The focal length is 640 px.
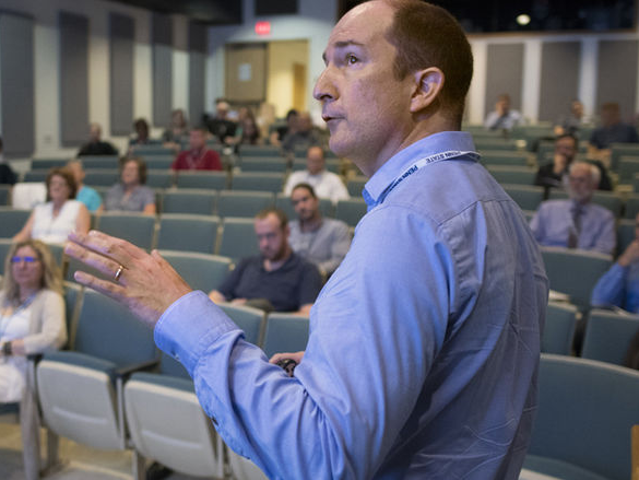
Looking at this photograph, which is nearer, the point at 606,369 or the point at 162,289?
the point at 162,289

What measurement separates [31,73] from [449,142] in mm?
10470

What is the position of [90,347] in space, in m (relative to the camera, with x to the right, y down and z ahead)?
(-1.14, 0.53, 3.12)

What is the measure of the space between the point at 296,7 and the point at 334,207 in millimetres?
9889

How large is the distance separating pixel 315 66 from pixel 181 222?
9883 mm

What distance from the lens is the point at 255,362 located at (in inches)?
26.5

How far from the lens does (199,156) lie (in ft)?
23.8

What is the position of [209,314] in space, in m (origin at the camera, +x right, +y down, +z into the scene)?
(-0.12, 0.08, 0.71)

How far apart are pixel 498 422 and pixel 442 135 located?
0.35 metres

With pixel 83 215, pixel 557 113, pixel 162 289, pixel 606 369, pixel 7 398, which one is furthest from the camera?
pixel 557 113

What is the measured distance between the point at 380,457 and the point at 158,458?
6.94 feet

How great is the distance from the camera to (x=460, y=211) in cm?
71

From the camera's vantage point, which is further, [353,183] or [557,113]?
[557,113]

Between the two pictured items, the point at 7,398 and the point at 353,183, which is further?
the point at 353,183

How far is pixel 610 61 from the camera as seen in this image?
1348cm

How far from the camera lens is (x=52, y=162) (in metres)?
8.22

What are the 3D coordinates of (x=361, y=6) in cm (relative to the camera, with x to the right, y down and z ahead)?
(5, -31, 84)

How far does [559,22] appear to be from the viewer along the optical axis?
13.7m

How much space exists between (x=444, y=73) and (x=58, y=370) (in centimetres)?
240

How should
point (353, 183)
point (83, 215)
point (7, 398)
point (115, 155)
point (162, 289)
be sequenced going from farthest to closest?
point (115, 155) > point (353, 183) > point (83, 215) > point (7, 398) > point (162, 289)

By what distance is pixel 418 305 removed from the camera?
65 cm

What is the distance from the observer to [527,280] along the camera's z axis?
79cm

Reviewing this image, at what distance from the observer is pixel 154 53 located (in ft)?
42.0
